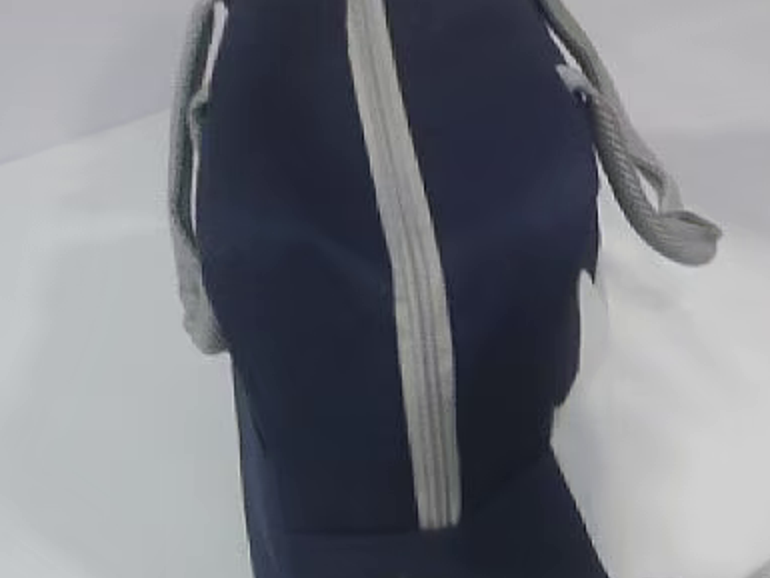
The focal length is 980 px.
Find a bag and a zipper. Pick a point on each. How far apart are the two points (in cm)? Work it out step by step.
Bag: at (393, 133), depth ≈ 29.0 cm
Zipper: at (423, 329), depth ≈ 28.3 cm
Offset across the image ≈ 5.9 cm
Depth offset = 29.0 − 28.3 = 0.7 cm
Total distance = √(offset across the image² + depth offset²) = √(5.9² + 0.7²) = 5.9 cm
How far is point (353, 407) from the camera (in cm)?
29.4
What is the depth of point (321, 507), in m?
0.32
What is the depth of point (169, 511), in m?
0.47
